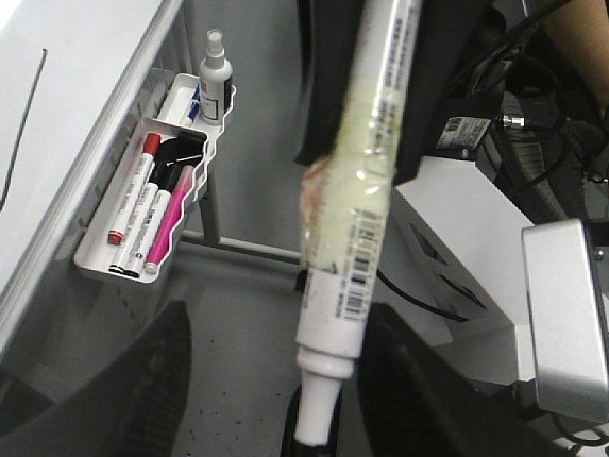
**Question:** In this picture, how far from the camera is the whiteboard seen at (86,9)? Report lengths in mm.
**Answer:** 438 mm

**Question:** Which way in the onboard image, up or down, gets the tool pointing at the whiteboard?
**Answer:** up

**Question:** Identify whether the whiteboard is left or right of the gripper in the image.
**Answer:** left

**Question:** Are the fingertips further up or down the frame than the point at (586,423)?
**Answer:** up

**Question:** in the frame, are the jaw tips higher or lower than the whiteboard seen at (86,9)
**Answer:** lower

